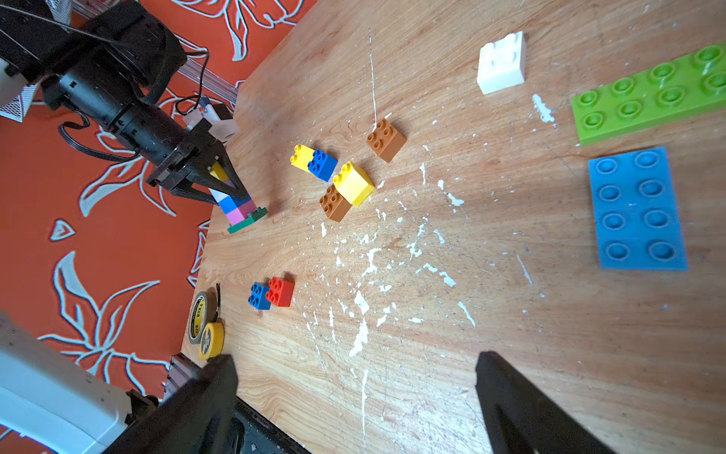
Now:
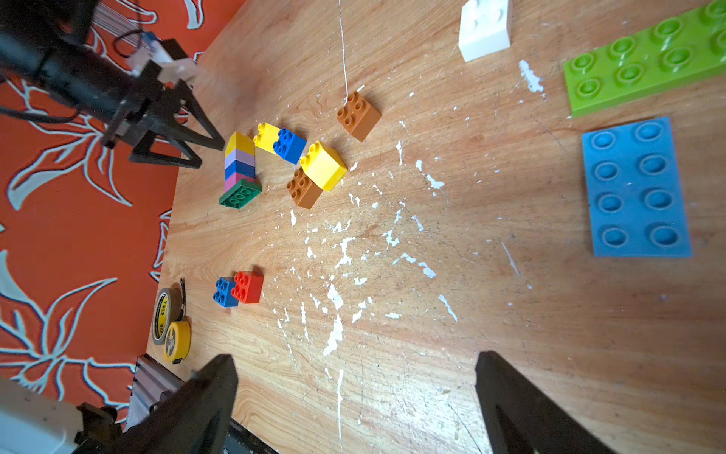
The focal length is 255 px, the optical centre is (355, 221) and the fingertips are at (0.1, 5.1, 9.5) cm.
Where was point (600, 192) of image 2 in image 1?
[604, 211]
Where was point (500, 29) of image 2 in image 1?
[514, 68]
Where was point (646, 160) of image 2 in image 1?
[645, 184]
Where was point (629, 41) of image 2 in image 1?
[629, 81]
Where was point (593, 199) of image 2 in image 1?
[598, 217]
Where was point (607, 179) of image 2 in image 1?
[610, 200]
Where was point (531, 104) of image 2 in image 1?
[543, 132]
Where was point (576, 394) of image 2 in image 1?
[585, 395]
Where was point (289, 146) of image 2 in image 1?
[322, 165]
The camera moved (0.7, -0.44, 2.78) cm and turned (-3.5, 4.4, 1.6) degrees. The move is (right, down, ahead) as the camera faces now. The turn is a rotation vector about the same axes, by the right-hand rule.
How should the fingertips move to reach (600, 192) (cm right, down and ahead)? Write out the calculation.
In image 1: (604, 211)
Lens distortion: small
Without the rotation = (604, 211) rotated by (3.5, -4.4, -1.6) degrees = (569, 190)
Parallax in x = 569 − 600 = -31 px
Pixels from centre = 569 − 355 = 214 px
Depth = (focal length × move right − pixels from centre × move ahead) / parallax = (255 × 0.7 − 214 × 2.78) / (-31) = (178.5 − 594.92) / (-31) = -416.42 / (-31) = 13.4 cm
Right of the camera = (x − centre x) × depth / focal length = (600 − 355) × 13.4 / 255 = 12.9 cm
Down from the camera = (y − centre y) × depth / focal length = (192 − 221) × 13.4 / 255 = -1.5 cm
From the fingertips = (right, down, depth) − fingertips = (12.9, -1.5, 13.4) − (0.1, 5.1, 9.5) = (12.8, -6.6, 3.9) cm
If I closed now, would that point be between the fingertips? no
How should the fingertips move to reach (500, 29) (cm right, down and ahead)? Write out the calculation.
In image 1: (514, 68)
Lens distortion: small
Without the rotation = (514, 68) rotated by (3.5, -4.4, -1.6) degrees = (489, 49)
Parallax in y = 49 − 29 = 20 px
Pixels from centre = 49 − 221 = -172 px
Depth = (focal length × move down − pixels from centre × move ahead) / parallax = (255 × (-0.44) − (-172) × 2.78) / 20 = (-112.2 − (-478.16)) / 20 = 365.96 / 20 = 18.3 cm
Right of the camera ≈ 10.5 cm
Down from the camera ≈ -12.9 cm
From the fingertips = (right, down, depth) − fingertips = (10.5, -12.9, 18.3) − (0.1, 5.1, 9.5) = (10.4, -18.0, 8.8) cm
If I closed now, would that point be between the fingertips? no
